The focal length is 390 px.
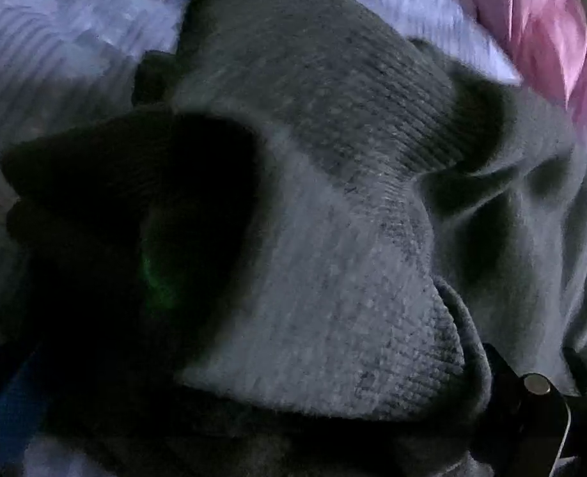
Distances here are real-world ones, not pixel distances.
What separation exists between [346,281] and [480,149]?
0.156 feet

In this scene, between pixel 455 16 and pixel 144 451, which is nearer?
pixel 144 451

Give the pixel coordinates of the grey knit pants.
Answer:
(316, 154)

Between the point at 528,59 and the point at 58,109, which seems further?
the point at 528,59

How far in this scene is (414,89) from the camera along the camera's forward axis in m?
0.073

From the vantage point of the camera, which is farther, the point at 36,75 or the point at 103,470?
the point at 36,75

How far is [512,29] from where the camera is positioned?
0.442 metres

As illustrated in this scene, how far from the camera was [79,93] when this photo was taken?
135mm

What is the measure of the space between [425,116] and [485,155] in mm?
19

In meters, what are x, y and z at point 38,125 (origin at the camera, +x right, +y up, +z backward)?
(-0.095, 0.041, -0.121)

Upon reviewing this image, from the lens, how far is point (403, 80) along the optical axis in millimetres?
72

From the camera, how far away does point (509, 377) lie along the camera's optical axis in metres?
0.082

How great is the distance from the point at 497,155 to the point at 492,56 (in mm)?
355

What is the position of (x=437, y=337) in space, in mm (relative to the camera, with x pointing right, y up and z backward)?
(29, -20, -73)

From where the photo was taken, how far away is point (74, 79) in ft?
0.446

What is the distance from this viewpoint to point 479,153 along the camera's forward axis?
3.24 inches

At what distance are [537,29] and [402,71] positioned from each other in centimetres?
57.7

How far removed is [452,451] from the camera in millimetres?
78
